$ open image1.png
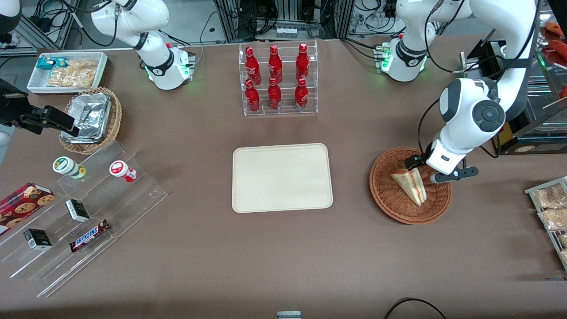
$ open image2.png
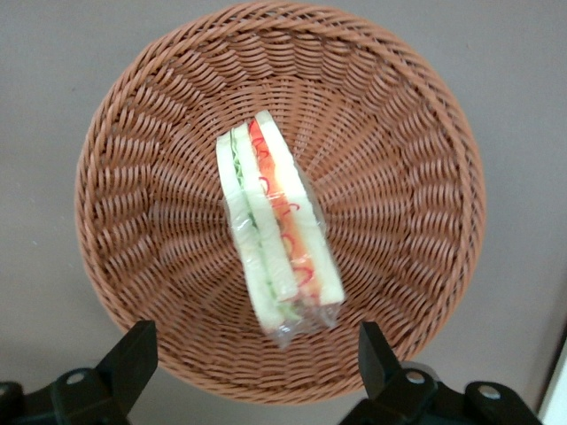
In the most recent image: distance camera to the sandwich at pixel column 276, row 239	19.0 centimetres
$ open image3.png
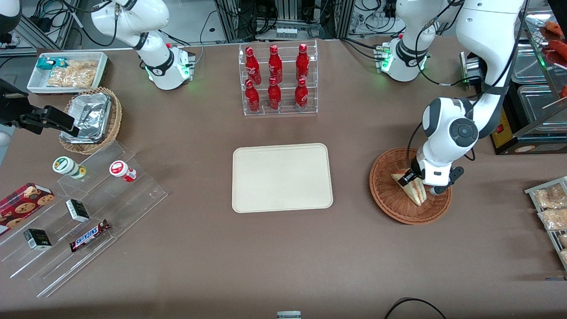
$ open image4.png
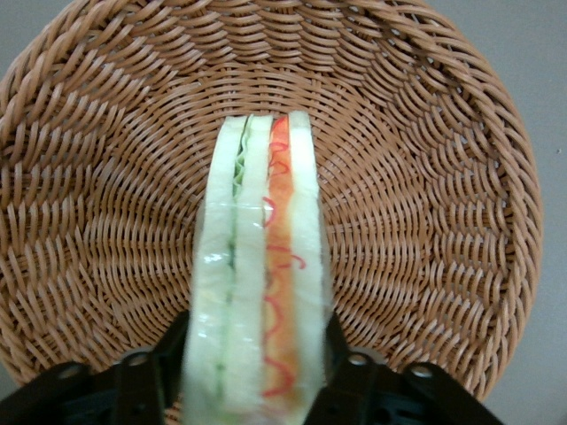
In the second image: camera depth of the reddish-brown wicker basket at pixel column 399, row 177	27.9 centimetres
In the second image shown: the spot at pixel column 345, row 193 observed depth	27.8 centimetres
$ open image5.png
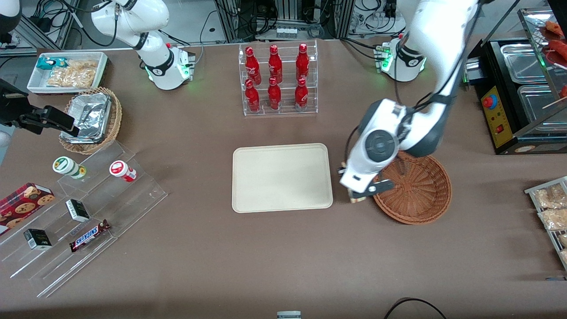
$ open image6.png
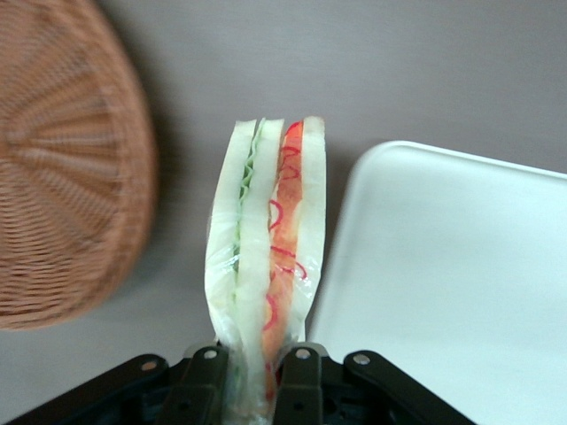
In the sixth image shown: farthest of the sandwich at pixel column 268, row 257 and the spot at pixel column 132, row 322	the spot at pixel column 132, row 322
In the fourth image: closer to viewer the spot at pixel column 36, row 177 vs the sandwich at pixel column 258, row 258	the sandwich at pixel column 258, row 258
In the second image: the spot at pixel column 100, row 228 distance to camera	25.3 centimetres
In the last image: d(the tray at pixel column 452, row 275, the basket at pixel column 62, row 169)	32.9 centimetres
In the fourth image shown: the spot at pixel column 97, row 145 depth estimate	20.2 centimetres
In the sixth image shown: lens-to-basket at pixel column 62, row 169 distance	27.1 centimetres
